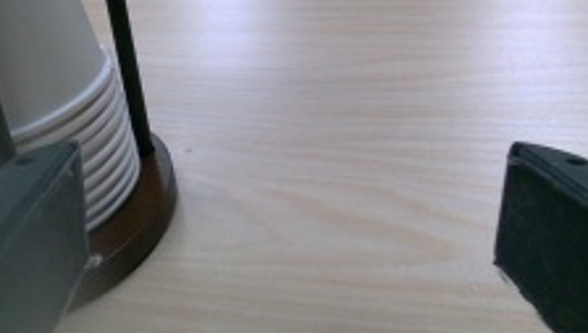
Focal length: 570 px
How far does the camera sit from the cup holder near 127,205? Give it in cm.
19.0
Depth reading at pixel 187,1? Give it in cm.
38.4
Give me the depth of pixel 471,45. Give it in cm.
29.5
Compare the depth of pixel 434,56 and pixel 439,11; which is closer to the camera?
pixel 434,56
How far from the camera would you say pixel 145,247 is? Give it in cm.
18.4
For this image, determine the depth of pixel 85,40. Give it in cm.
16.5
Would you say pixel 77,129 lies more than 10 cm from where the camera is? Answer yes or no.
yes
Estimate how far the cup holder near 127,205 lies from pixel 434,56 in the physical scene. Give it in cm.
17.5
